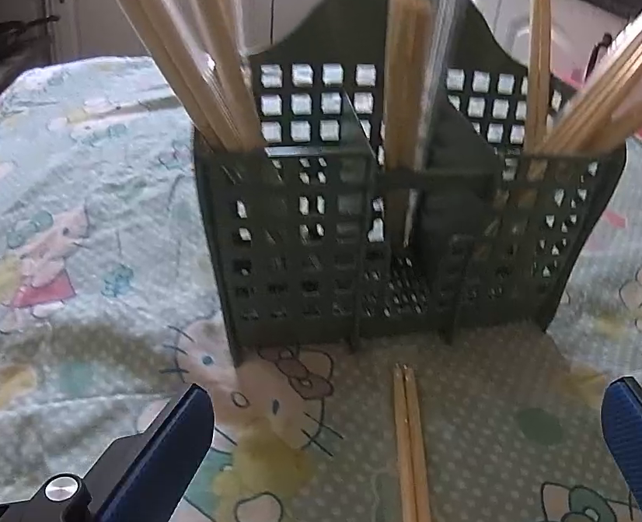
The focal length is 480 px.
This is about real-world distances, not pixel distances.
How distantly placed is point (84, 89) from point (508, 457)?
1.850 ft

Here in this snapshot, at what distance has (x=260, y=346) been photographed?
0.229 m

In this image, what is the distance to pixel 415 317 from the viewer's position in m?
0.233

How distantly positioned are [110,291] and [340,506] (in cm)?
17.2

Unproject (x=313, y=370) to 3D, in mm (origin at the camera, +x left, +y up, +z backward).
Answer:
(4, -51, -222)

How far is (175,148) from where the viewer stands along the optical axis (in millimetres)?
385

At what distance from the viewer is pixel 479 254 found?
0.683ft

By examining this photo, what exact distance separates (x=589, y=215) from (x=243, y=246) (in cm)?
15.7

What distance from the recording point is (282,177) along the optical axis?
169mm

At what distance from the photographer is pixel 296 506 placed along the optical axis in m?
0.171

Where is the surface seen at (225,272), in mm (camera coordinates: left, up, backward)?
(39, -5, -195)

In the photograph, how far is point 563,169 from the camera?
180mm

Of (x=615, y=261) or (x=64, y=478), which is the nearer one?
(x=64, y=478)

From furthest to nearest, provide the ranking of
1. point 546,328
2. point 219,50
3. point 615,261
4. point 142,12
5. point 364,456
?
1. point 615,261
2. point 546,328
3. point 364,456
4. point 219,50
5. point 142,12

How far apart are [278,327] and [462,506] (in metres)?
0.113

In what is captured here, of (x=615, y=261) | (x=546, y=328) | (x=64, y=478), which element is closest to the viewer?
(x=64, y=478)

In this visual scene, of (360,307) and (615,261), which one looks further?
(615,261)

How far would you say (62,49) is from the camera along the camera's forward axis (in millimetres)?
1478

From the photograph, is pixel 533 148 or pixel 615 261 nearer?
pixel 533 148

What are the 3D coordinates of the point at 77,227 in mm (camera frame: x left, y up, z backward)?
(170, 22, -301)

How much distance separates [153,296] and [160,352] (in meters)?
0.041

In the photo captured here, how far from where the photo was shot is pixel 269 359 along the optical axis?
0.227 m

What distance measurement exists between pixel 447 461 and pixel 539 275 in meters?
0.105
